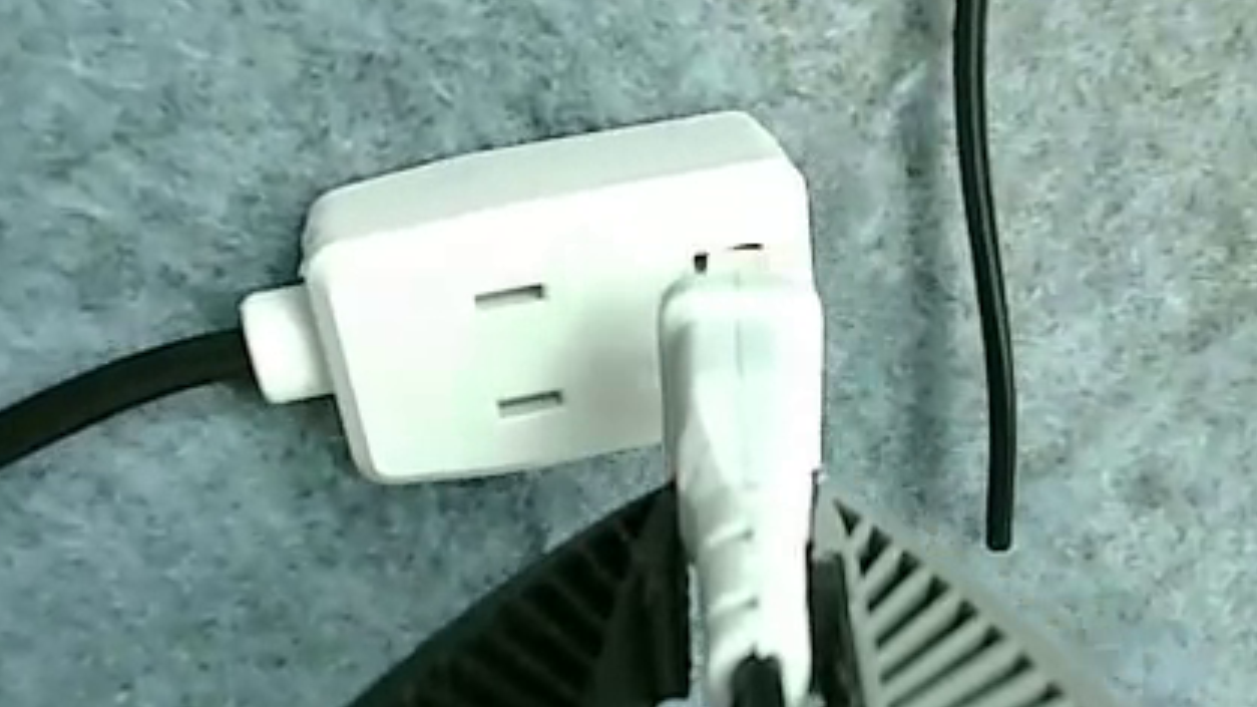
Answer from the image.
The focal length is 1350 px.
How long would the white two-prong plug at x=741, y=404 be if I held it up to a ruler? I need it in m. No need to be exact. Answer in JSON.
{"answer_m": 0.03}
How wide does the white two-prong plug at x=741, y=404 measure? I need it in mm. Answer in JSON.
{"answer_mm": 12}
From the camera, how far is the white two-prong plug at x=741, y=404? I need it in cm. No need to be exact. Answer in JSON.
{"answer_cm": 12}
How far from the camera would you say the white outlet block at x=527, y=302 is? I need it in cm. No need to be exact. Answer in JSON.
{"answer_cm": 13}
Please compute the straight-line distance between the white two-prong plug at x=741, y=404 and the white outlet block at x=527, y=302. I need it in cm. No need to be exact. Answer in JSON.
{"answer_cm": 3}
